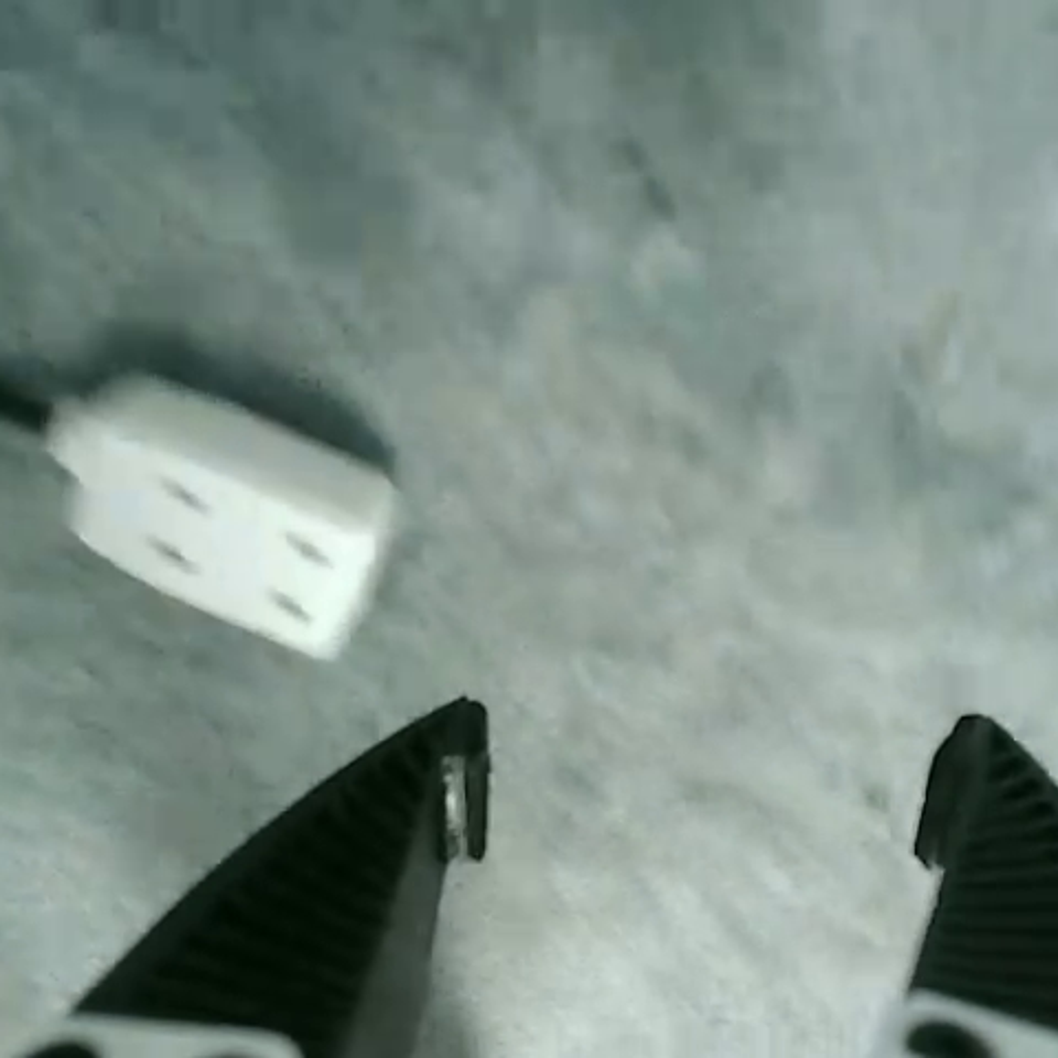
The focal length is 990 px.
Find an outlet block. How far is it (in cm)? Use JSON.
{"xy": [225, 514], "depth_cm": 16.4}
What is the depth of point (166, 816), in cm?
21.9
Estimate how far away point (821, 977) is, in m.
0.24
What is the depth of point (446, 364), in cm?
16.9
